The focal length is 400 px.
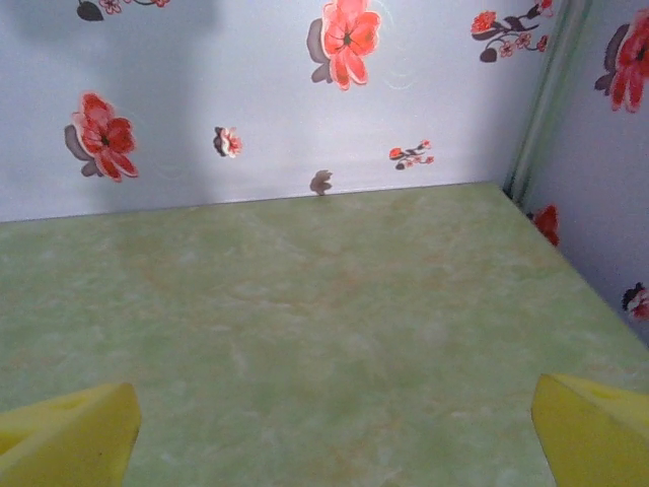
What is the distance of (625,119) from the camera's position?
0.44m

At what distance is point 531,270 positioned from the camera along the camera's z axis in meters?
0.47

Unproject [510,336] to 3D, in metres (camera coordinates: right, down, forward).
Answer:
(0.186, 0.093, 0.398)

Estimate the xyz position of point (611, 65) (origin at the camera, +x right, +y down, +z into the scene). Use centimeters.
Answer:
(32.9, -20.7, 45.1)

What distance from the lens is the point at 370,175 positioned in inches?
23.64

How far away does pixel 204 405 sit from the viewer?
1.123 feet

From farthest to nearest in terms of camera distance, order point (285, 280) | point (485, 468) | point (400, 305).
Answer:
point (285, 280) → point (400, 305) → point (485, 468)

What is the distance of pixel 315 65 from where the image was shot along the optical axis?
493 millimetres

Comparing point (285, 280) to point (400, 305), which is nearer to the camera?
point (400, 305)

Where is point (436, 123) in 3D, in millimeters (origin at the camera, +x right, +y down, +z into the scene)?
(156, -173, 564)

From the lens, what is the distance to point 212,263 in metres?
0.49

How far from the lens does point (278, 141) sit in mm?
548

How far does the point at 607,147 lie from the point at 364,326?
36.4cm

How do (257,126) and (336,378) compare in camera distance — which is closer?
(336,378)

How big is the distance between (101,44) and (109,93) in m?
0.06

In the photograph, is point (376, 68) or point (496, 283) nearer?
point (496, 283)

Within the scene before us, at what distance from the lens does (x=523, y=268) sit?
0.48 meters

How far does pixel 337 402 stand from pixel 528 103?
1.611 ft

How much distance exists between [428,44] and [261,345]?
41.6cm

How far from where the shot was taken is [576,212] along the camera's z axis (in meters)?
0.53

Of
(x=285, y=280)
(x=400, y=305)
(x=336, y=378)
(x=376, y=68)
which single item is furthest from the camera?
(x=376, y=68)

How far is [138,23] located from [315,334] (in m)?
0.40

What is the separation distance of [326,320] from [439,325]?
0.388 feet
